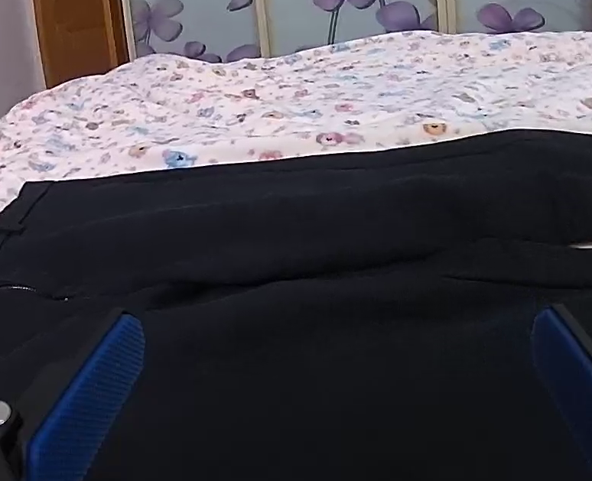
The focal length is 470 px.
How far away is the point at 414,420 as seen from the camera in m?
0.17

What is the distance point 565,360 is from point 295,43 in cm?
219.6

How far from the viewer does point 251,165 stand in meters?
0.46

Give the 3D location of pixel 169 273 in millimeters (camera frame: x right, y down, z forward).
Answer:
(-75, 20, 272)

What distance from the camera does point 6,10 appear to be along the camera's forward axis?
2497mm

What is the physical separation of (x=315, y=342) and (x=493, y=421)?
8.8 centimetres

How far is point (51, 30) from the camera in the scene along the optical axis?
9.077 ft

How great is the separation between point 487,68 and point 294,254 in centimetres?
78.8

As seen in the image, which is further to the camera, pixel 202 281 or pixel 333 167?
pixel 333 167

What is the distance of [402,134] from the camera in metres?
0.47

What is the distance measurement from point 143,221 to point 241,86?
26.36 inches

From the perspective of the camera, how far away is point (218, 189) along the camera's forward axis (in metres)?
0.41

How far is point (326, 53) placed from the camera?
1.09 m

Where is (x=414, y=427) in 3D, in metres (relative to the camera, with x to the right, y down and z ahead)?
(0.043, 0.072, 0.165)

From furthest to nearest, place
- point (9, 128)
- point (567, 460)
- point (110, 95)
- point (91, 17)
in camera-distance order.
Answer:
1. point (91, 17)
2. point (110, 95)
3. point (9, 128)
4. point (567, 460)

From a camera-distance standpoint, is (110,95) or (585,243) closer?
(585,243)

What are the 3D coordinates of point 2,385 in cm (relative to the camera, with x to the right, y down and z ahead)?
(-14.1, 7.4, 18.7)

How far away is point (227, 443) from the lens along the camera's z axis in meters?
0.17

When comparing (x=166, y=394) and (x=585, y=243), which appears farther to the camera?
(x=585, y=243)

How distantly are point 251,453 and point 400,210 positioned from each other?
0.17 m

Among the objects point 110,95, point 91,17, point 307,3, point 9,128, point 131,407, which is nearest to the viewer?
point 131,407

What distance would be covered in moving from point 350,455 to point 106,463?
0.09 meters

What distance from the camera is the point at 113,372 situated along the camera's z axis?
0.10m
